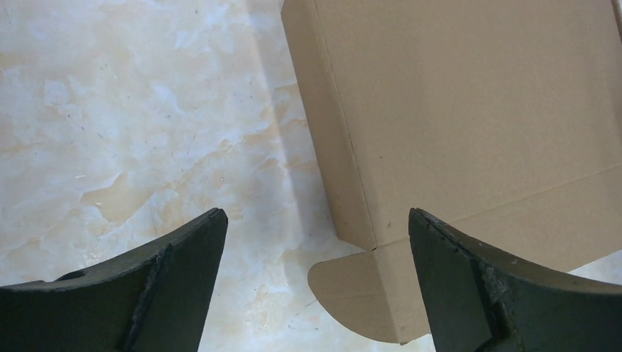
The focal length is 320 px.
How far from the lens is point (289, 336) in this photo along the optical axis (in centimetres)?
23.4

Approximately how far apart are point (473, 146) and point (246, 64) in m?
0.172

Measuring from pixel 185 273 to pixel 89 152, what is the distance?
0.513ft

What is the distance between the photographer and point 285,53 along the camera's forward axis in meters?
0.246

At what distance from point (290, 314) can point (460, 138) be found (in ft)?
0.571

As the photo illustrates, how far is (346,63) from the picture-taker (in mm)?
192

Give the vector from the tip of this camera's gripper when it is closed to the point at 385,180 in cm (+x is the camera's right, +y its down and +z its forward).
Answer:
(4.2, -1.7, 4.4)

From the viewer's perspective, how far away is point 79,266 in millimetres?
202

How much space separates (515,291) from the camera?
0.070m

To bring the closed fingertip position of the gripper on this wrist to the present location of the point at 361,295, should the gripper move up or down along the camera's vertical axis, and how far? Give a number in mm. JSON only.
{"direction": "down", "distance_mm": 54}

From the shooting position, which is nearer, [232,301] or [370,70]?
[370,70]

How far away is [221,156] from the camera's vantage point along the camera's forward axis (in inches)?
9.02

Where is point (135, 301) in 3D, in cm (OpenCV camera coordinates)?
(-4.3, 3.0, 7.5)

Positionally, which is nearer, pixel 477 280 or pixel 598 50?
pixel 477 280

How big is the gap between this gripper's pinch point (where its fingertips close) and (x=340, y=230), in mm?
90

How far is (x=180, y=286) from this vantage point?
0.100 meters

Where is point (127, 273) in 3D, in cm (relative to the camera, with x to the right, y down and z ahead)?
(-4.5, 2.3, 7.5)

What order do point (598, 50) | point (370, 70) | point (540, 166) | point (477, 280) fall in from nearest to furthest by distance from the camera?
1. point (477, 280)
2. point (370, 70)
3. point (540, 166)
4. point (598, 50)

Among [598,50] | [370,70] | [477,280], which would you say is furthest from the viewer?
[598,50]

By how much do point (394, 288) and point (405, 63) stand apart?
14.1cm

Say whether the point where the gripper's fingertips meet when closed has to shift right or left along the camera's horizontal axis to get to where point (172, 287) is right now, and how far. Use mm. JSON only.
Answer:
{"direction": "left", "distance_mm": 43}

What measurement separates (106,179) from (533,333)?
0.775ft

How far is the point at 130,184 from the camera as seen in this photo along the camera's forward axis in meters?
0.213

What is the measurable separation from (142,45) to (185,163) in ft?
0.287

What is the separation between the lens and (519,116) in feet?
0.731

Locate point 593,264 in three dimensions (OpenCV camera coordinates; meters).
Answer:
(0.280, 0.089, 0.316)

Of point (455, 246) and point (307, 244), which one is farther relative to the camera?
point (307, 244)
